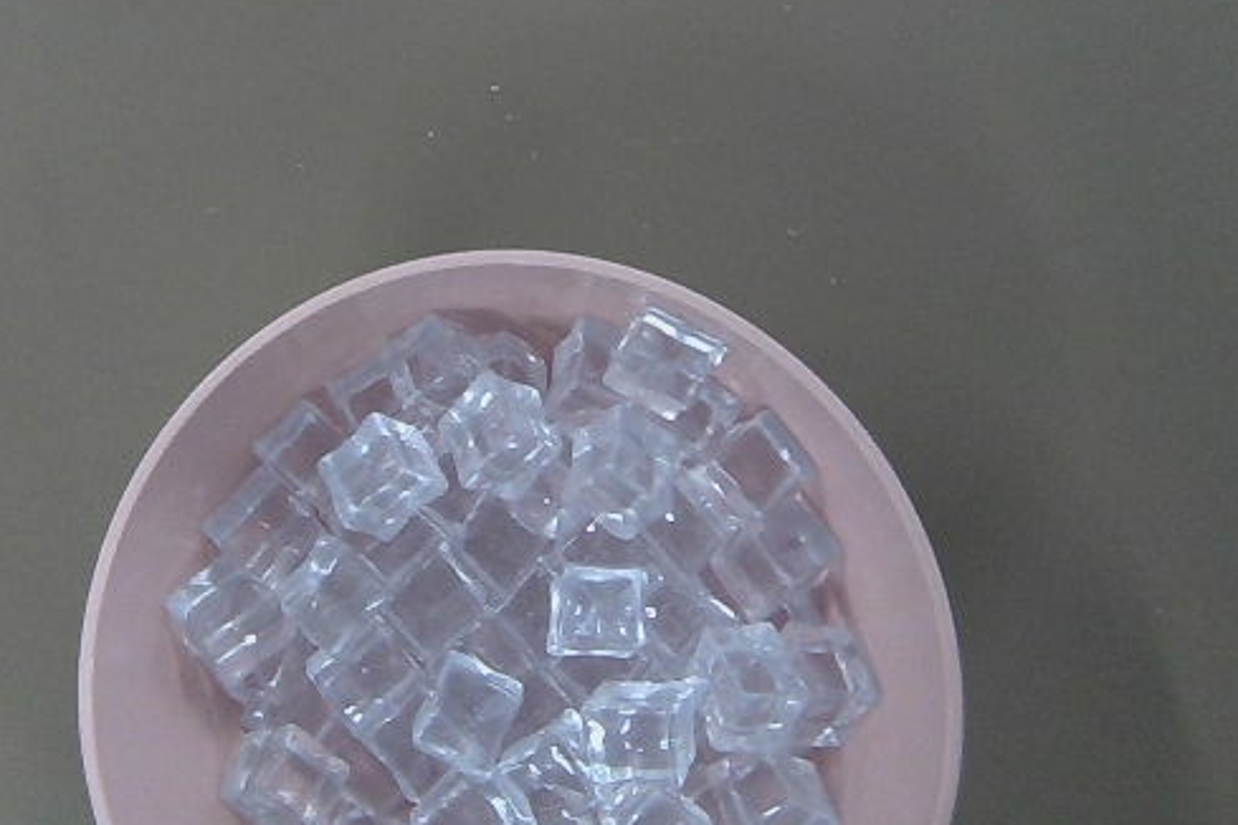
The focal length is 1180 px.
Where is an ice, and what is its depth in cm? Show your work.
Location: (386, 474)
Endpoints: (340, 515), (424, 435)
Apparent size = √((424 - 340)² + (515 - 435)²) = 116 px
Physical size ≈ 2.9 cm
Distance = focal length × physical size / apparent size = 1180 × 2.9 / 116 = 29.5 cm
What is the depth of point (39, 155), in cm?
38.1
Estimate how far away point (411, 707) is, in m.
0.305
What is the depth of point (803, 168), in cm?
36.3
